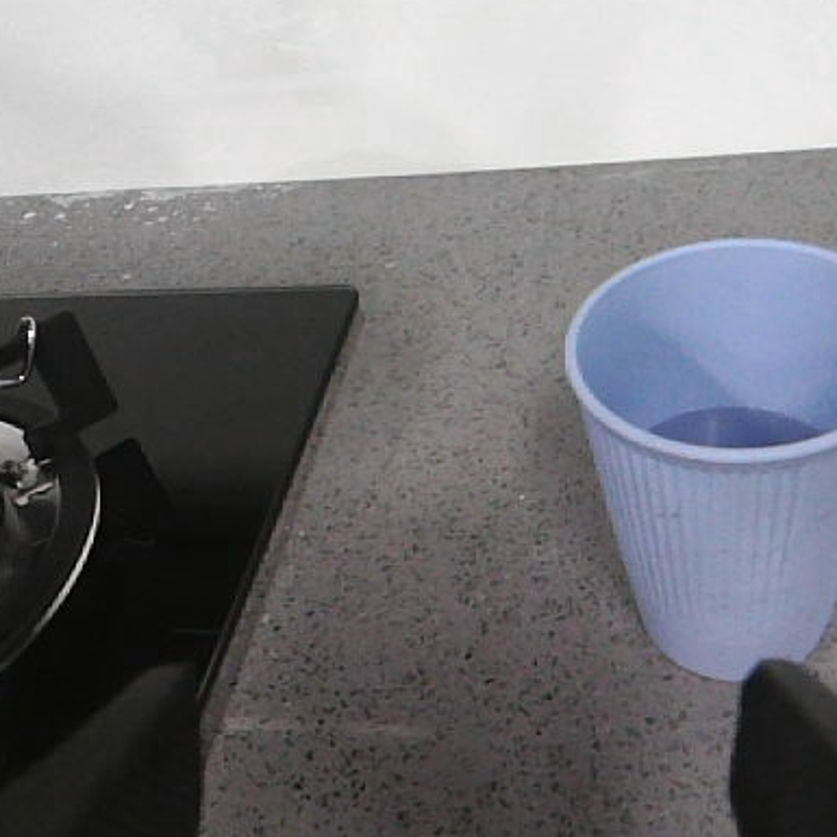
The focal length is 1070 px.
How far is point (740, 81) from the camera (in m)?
0.492
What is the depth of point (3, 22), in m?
0.514
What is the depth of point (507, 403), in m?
0.412
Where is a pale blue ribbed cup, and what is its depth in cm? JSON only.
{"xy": [744, 453], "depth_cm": 22.9}
